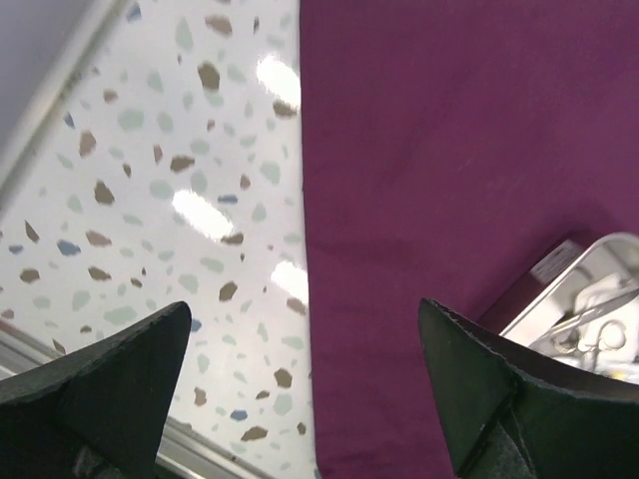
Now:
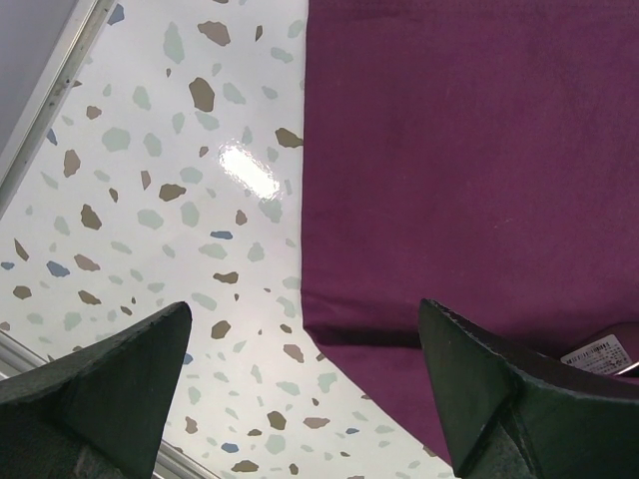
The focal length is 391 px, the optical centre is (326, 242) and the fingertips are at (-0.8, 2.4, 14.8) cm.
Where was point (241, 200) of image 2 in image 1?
[244, 166]
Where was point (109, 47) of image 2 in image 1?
[126, 40]
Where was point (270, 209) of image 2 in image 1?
[270, 172]
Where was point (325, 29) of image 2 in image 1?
[312, 19]
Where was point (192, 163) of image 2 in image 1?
[200, 136]
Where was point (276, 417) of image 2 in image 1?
[282, 375]
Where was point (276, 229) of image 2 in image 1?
[276, 189]
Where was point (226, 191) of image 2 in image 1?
[231, 159]
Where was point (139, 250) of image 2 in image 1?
[150, 221]
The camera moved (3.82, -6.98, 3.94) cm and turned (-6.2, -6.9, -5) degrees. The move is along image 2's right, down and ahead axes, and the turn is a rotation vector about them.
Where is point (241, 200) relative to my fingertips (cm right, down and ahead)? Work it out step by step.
Same point in image 1: (244, 166)
Lens distortion: small
Corrected for the turn = (244, 166) rotated by (6.2, 6.9, 5) degrees = (299, 118)
Shift in y = 118 − 200 = -82 px
Pixels from centre = 118 − 242 = -124 px
Depth = (focal length × move down − pixels from centre × move ahead) ÷ shift = (391 × (-6.98) − (-124) × 3.94) ÷ (-82) = (-2729.18 − (-488.56)) ÷ (-82) = -2240.62 ÷ (-82) = 27.3 cm
Right of the camera = (x − centre x) × depth ÷ focal length = (241 − 326) × 27.3 ÷ 391 = -5.9 cm
Down from the camera = (y − centre y) × depth ÷ focal length = (200 − 242) × 27.3 ÷ 391 = -2.9 cm
Offset = (right, down, depth) − fingertips = (-5.9, -2.9, 27.3) − (-0.8, 2.4, 14.8) = (-5.1, -5.3, 12.5) cm
Would the fingertips close on that exact spot? no
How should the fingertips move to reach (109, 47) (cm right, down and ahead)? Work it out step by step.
Same point in image 1: (126, 40)
Lens distortion: small
Corrected for the turn = (126, 40) rotated by (6.2, 6.9, 5) degrees = (191, -20)
Shift in x = 191 − 109 = 82 px
Pixels from centre = 191 − 326 = -135 px
Depth = (focal length × move right − pixels from centre × move ahead) ÷ shift = (391 × 3.82 − (-135) × 3.94) ÷ 82 = (1493.62 − (-531.9)) ÷ 82 = 2025.52 ÷ 82 = 24.7 cm
Right of the camera ≈ -14.0 cm
Down from the camera ≈ -12.6 cm
Offset = (right, down, depth) − fingertips = (-14.0, -12.6, 24.7) − (-0.8, 2.4, 14.8) = (-13.2, -15.0, 9.9) cm
Would the fingertips close on that exact spot? no
